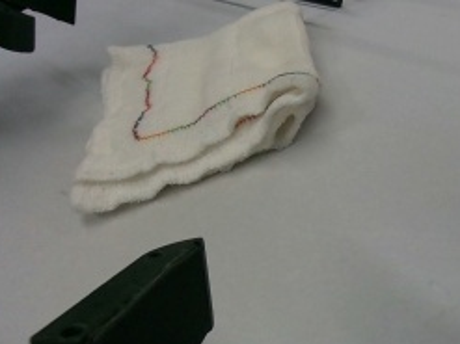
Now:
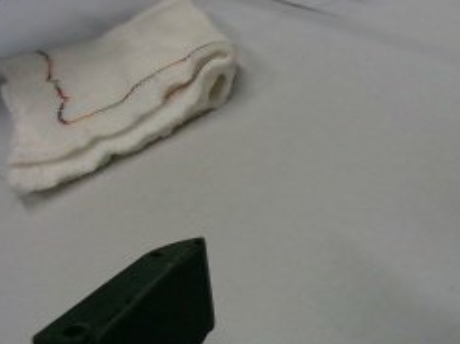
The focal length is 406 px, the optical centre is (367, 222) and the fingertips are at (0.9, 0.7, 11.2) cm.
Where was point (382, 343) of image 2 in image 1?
[366, 334]
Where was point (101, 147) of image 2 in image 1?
[162, 176]
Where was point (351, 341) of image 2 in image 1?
[338, 334]
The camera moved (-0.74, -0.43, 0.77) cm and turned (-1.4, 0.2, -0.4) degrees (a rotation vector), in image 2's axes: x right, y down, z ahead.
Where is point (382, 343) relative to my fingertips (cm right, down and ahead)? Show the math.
Match in image 1: (366, 334)
Lens distortion: small
Without the rotation = (366, 334) rotated by (1.4, -0.2, 0.4) degrees = (364, 323)
Disparity in y = 323 - 343 = -20 px
Pixels from centre = 323 - 222 = 101 px
Depth = (focal length · move down - pixels from centre · move ahead) / disparity = (406 · (-0.43) - 101 · 0.77) / (-20) = (-174.58 - 77.77) / (-20) = -252.35 / (-20) = 12.6 cm
Right of the camera = (x - centre x) · depth / focal length = (382 - 367) · 12.6 / 406 = 0.5 cm
Down from the camera = (y - centre y) · depth / focal length = (343 - 222) · 12.6 / 406 = 3.8 cm
From the fingertips = (right, down, depth) - fingertips = (0.5, 3.8, 12.6) - (0.9, 0.7, 11.2) = (-0.4, 3.1, 1.4) cm
Between the fingers? no
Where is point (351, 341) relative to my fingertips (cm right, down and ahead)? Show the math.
Match in image 1: (338, 334)
Lens distortion: small
Without the rotation = (338, 334) rotated by (1.4, -0.2, 0.4) degrees = (336, 323)
Disparity in y = 323 - 341 = -18 px
Pixels from centre = 323 - 222 = 101 px
Depth = (focal length · move down - pixels from centre · move ahead) / disparity = (406 · (-0.43) - 101 · 0.77) / (-18) = (-174.58 - 77.77) / (-18) = -252.35 / (-18) = 14.0 cm
Right of the camera = (x - centre x) · depth / focal length = (351 - 367) · 14.0 / 406 = -0.6 cm
Down from the camera = (y - centre y) · depth / focal length = (341 - 222) · 14.0 / 406 = 4.1 cm
From the fingertips = (right, down, depth) - fingertips = (-0.6, 4.1, 14.0) - (0.9, 0.7, 11.2) = (-1.5, 3.4, 2.8) cm
Between the fingers? no
